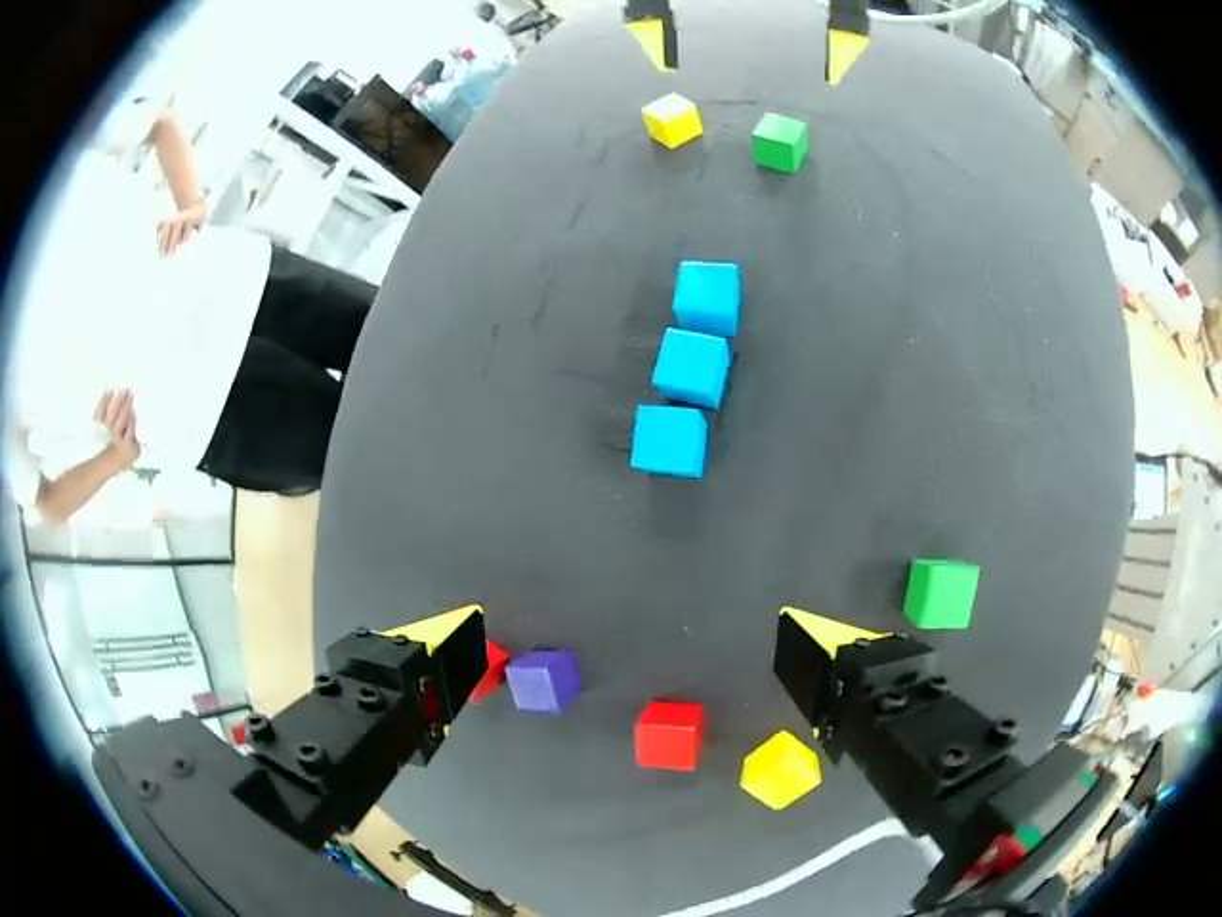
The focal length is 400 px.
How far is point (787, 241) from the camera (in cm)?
20.4
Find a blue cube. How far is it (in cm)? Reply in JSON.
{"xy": [669, 434], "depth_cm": 18.7}
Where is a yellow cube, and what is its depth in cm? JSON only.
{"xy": [783, 772], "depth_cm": 15.0}
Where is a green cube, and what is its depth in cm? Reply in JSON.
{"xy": [940, 597], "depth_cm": 13.8}
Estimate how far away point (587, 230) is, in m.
0.247
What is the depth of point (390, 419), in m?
0.288
